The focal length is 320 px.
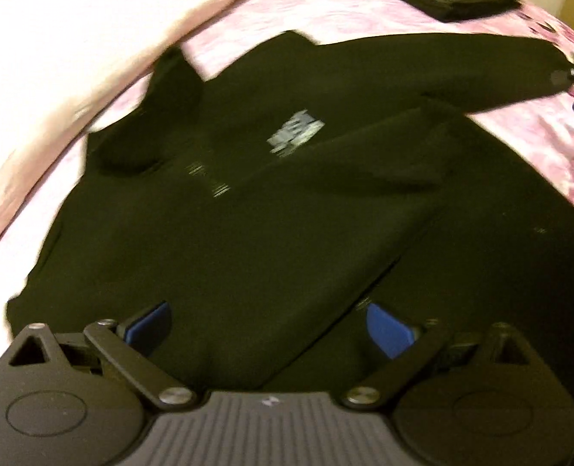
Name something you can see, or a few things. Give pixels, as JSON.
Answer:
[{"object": "pink floral bedspread", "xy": [554, 150]}]

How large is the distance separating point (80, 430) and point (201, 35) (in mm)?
517

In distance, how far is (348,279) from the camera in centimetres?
22.4

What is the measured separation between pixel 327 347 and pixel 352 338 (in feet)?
0.063

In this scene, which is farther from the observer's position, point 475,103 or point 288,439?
point 475,103

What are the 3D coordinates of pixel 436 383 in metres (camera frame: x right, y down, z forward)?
(0.036, 0.035, 0.064)

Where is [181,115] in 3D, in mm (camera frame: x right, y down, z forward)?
(-113, -128, 316)

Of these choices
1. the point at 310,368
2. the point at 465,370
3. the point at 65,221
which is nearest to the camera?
the point at 465,370

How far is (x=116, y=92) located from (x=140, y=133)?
13.9cm

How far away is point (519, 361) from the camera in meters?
0.072

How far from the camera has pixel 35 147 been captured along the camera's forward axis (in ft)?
1.000

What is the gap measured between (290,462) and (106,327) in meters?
0.077

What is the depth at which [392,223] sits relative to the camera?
0.770 ft

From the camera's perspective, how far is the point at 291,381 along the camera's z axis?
0.708ft

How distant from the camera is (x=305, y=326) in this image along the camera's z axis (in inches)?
8.63

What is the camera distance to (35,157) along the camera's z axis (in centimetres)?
31.0

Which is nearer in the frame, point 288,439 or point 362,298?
point 288,439

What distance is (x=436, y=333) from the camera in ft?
0.301
